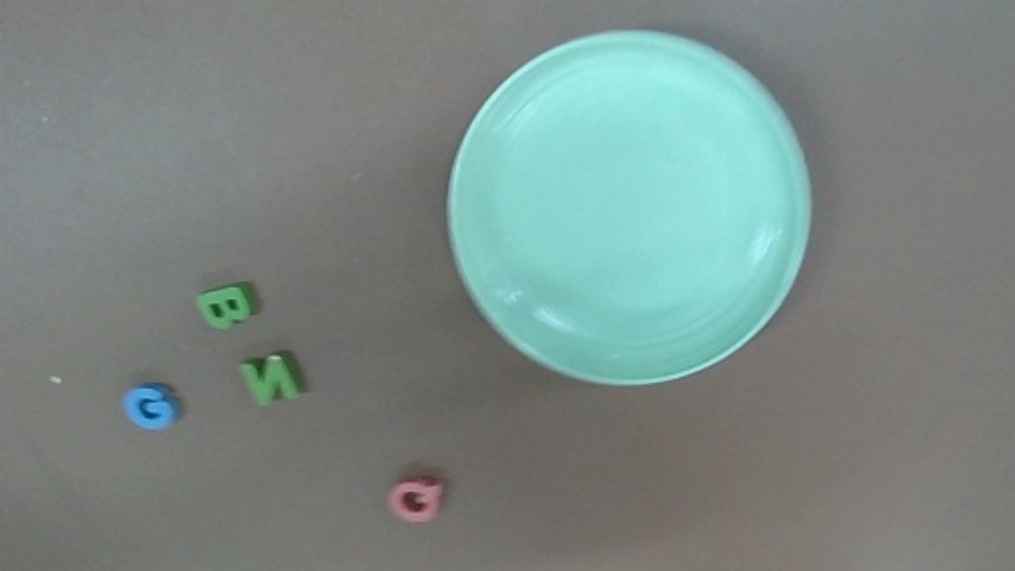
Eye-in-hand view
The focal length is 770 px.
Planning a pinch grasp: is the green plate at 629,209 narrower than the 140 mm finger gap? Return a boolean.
false
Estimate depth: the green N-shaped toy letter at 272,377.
49.8 cm
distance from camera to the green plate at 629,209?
44.5 cm
